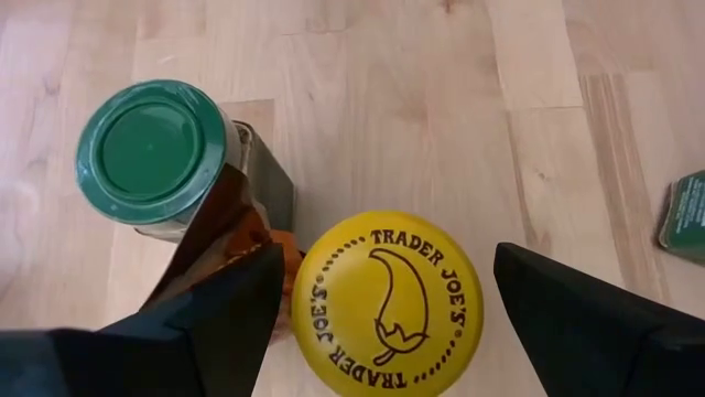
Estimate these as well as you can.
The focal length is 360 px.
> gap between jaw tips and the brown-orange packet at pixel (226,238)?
4.8 centimetres.
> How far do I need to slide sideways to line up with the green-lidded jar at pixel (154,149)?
6.7 centimetres to the left.
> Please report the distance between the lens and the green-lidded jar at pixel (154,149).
10.0 centimetres.
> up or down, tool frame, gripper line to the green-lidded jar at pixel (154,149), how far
3.5 centimetres up.
